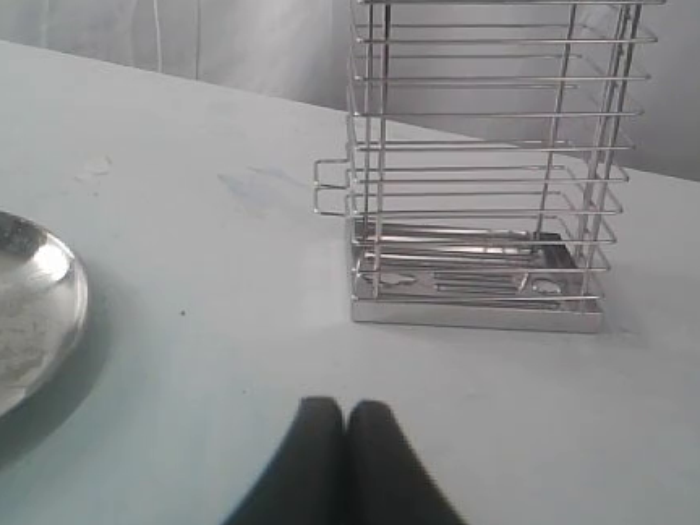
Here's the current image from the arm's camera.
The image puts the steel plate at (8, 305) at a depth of four hundred forty-seven millimetres.
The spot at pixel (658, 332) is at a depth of four hundred fifty-two millimetres.
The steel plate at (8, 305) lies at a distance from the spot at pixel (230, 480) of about one hundred eighty-five millimetres.
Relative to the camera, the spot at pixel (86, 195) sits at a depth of five hundred seventy-nine millimetres.
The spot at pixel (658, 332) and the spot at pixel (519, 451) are one hundred thirty-six millimetres apart.
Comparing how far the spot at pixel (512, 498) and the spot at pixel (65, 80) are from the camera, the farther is the spot at pixel (65, 80).
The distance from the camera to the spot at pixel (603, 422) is three hundred eighty-seven millimetres.
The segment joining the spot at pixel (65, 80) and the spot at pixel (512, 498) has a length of six hundred forty millimetres.
